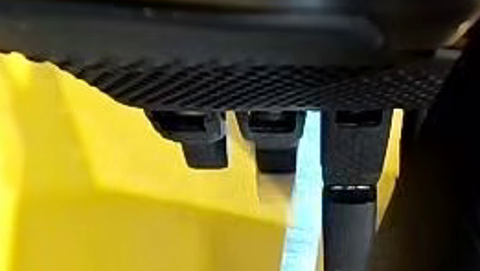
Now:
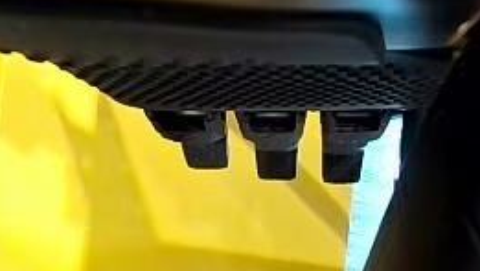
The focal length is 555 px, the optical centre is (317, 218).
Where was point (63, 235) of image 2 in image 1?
out of view
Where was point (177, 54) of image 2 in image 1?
on the gripper
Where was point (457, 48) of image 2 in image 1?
on the gripper
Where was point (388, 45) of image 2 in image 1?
on the gripper
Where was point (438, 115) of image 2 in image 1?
on the gripper
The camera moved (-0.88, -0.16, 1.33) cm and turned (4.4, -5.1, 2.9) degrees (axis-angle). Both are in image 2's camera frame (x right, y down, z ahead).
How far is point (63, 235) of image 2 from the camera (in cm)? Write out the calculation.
Same point in image 1: out of view, so can't triangulate
Depth ≈ 40.3 cm
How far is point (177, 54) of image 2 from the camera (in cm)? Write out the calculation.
Same point in image 1: it moves with the camera, so can't triangulate
Depth ≈ 6.9 cm
